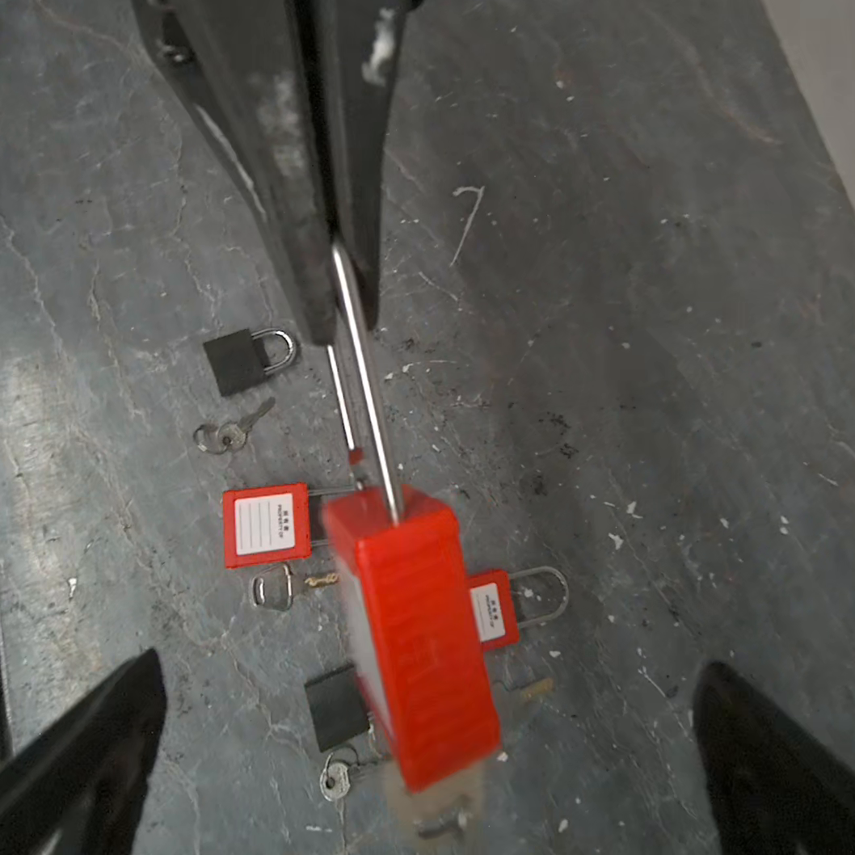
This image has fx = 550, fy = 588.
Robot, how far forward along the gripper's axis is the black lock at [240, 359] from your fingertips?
Roughly 9.2 in.
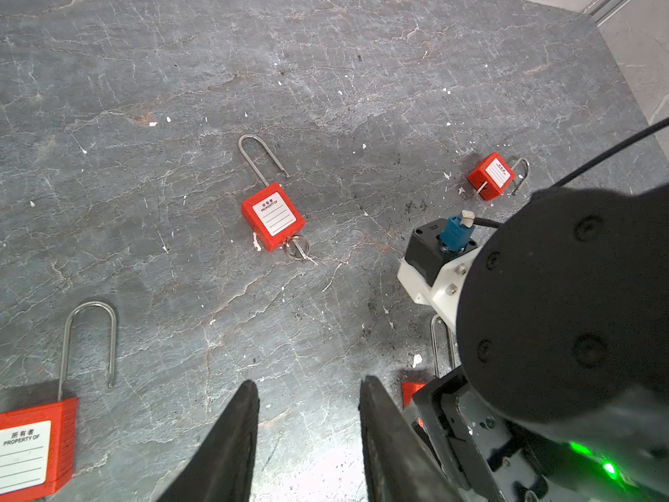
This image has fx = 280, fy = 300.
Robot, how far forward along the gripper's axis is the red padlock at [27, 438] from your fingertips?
Roughly 1.5 in.
